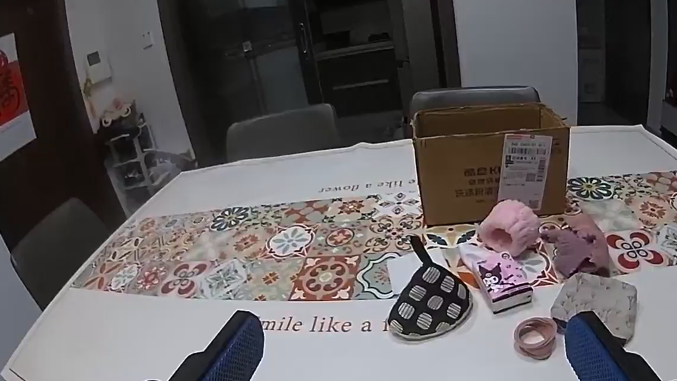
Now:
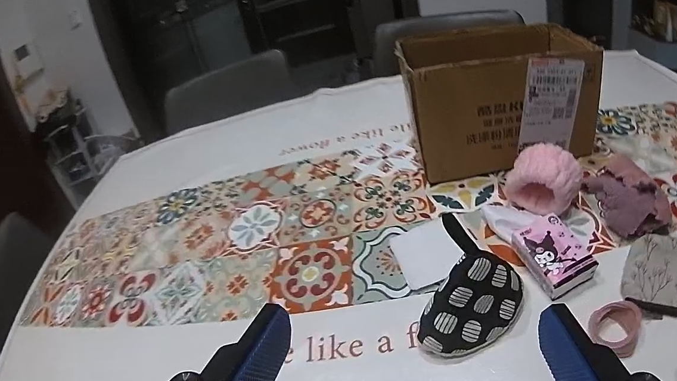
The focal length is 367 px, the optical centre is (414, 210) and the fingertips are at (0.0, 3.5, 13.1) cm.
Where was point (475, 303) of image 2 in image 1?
[428, 300]
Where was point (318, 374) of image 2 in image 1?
[317, 340]
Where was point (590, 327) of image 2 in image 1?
[517, 332]
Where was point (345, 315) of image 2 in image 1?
[344, 305]
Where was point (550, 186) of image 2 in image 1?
[508, 231]
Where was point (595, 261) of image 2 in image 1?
[530, 287]
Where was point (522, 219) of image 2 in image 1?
[485, 254]
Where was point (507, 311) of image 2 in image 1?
[453, 312]
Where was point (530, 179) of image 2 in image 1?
[495, 225]
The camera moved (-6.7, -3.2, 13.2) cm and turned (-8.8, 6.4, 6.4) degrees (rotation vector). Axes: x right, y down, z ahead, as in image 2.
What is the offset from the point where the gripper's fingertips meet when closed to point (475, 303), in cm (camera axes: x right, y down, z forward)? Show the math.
Same point in image 1: (428, 300)
Lens distortion: small
With the camera's turn undone = (428, 300) rotated by (8.8, -6.4, -6.4) degrees = (394, 242)
Disparity in x = 394 - 475 = -81 px
Pixels from centre = 394 - 414 = -20 px
Depth = (focal length · move right - pixels from centre · move ahead) / disparity = (367 · (-6.7) - (-20) · 13.2) / (-81) = (-2458.9 - (-264)) / (-81) = -2194.9 / (-81) = 27.1 cm
Right of the camera ≈ 4.7 cm
Down from the camera ≈ 7.1 cm
From the fingertips = (right, down, depth) - fingertips = (4.7, 7.1, 27.1) - (0.0, 3.5, 13.1) = (4.7, 3.6, 14.0) cm
Would closing now pinch that exact spot? no
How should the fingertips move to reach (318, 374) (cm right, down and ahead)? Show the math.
Same point in image 1: (317, 340)
Lens distortion: large, but it mostly cancels out here
With the camera's turn undone = (317, 340) rotated by (8.8, -6.4, -6.4) degrees = (289, 295)
Disparity in y = 295 - 374 = -79 px
Pixels from centre = 295 - 210 = 85 px
Depth = (focal length · move down - pixels from centre · move ahead) / disparity = (367 · (-3.2) - 85 · 13.2) / (-79) = (-1174.4 - 1122) / (-79) = -2296.4 / (-79) = 29.1 cm
Right of the camera ≈ -8.4 cm
Down from the camera ≈ 14.3 cm
From the fingertips = (right, down, depth) - fingertips = (-8.4, 14.3, 29.1) - (0.0, 3.5, 13.1) = (-8.4, 10.8, 16.0) cm
Would closing now pinch that exact spot? no
